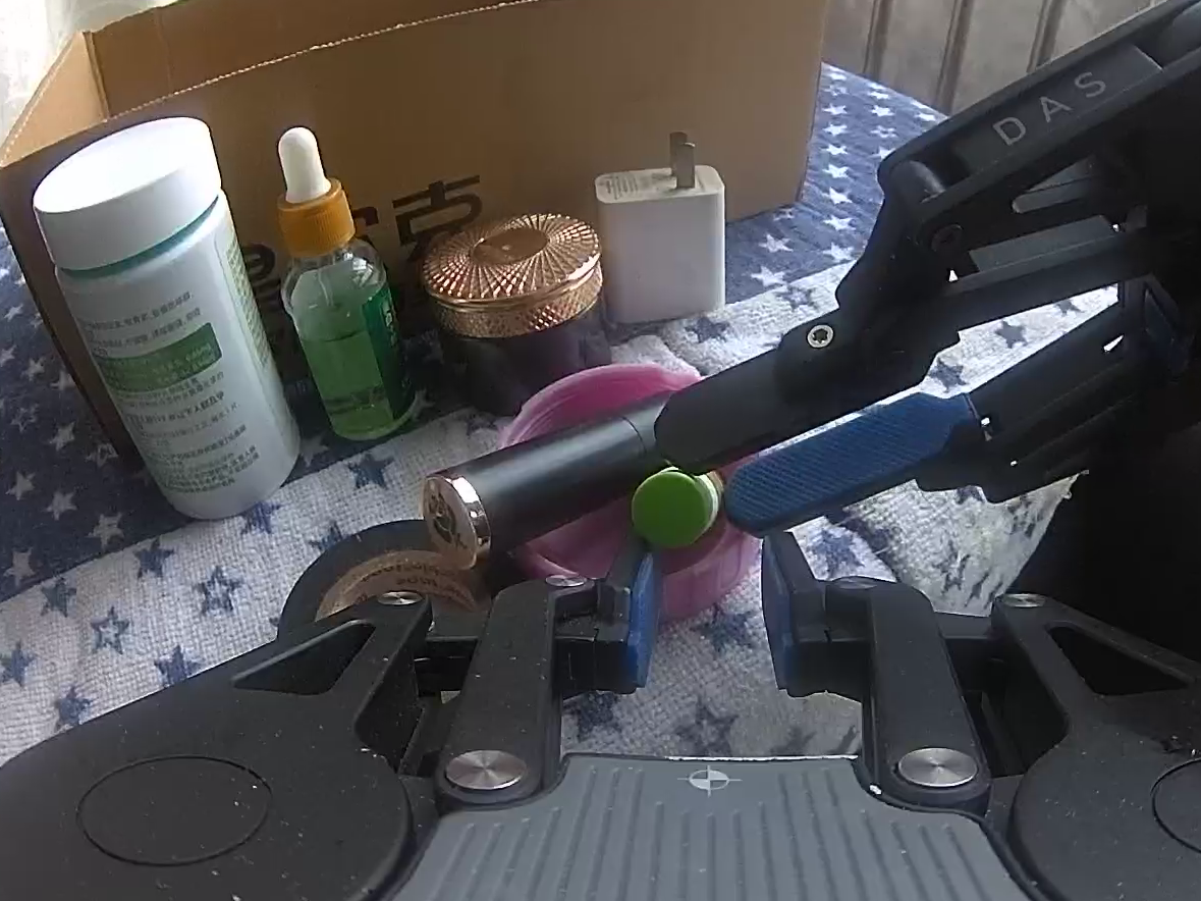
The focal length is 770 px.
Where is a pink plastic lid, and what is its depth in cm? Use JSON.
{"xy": [707, 569], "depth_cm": 17.2}
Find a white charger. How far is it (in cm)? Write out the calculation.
Location: (661, 219)
Edge pixels: (657, 168), (669, 318)
Span in the image = √((669 - 657)² + (318 - 168)²) = 150 px
True span ≈ 5.1 cm
Depth = focal length × true span / span in the image = 770 × 5.1 / 150 = 26.2 cm
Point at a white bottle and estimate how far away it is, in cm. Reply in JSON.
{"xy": [135, 223], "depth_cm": 13.0}
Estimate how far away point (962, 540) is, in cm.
20.5
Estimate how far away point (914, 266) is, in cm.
11.6
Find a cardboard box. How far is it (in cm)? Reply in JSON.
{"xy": [463, 71], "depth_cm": 20.9}
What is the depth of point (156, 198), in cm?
13.2
